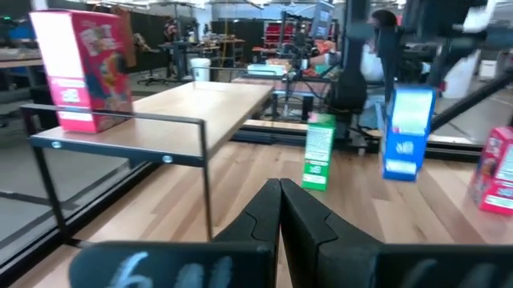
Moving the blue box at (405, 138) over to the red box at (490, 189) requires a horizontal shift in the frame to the right.
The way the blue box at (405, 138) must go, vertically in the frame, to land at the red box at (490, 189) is down.
